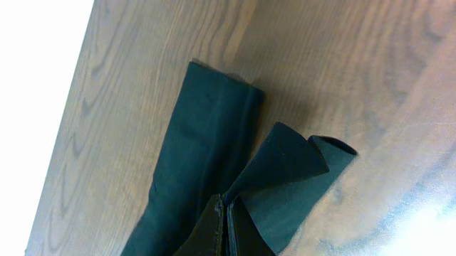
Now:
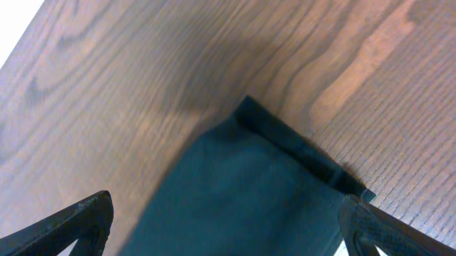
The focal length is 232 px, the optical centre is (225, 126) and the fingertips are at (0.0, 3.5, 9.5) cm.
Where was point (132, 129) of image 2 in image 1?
[138, 107]
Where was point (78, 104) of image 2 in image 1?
[109, 105]
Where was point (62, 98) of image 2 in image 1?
[100, 104]
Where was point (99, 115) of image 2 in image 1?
[120, 106]
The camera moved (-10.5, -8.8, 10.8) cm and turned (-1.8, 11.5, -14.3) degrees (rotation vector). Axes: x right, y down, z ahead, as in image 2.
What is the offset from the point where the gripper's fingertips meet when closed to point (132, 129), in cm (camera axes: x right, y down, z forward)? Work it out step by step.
Same point in image 1: (138, 107)
Lens distortion: small
Without the rotation = (138, 107) rotated by (1.8, -11.5, 14.3) degrees = (89, 68)
Shift in y = 68 - 129 = -61 px
Pixels from centre = 68 - 126 = -58 px
Depth = (focal length * move down - pixels from centre * move ahead) / shift = (232 * (-8.8) - (-58) * 10.8) / (-61) = (-2041.6 - (-626.4)) / (-61) = -1415.2 / (-61) = 23.2 cm
Right of the camera = (x - centre x) * depth / focal length = (132 - 225) * 23.2 / 232 = -9.3 cm
Down from the camera = (y - centre y) * depth / focal length = (129 - 126) * 23.2 / 232 = 0.3 cm
From the fingertips = (right, down, depth) - fingertips = (-9.3, 0.3, 23.2) - (0.0, 3.5, 9.5) = (-9.3, -3.2, 13.7) cm
Is that point where the fingertips would close? no
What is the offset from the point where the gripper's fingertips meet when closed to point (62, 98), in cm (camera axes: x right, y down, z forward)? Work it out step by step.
Same point in image 1: (100, 104)
Lens distortion: small
Without the rotation = (100, 104) rotated by (1.8, -11.5, 14.3) degrees = (43, 52)
Shift in y = 52 - 98 = -46 px
Pixels from centre = 52 - 126 = -74 px
Depth = (focal length * move down - pixels from centre * move ahead) / shift = (232 * (-8.8) - (-74) * 10.8) / (-46) = (-2041.6 - (-799.2)) / (-46) = -1242.4 / (-46) = 27.0 cm
Right of the camera: about -19.3 cm
Down from the camera: about -3.4 cm
From the fingertips = (right, down, depth) - fingertips = (-19.3, -3.4, 27.0) - (0.0, 3.5, 9.5) = (-19.3, -6.9, 17.5) cm
Is that point where the fingertips would close? no
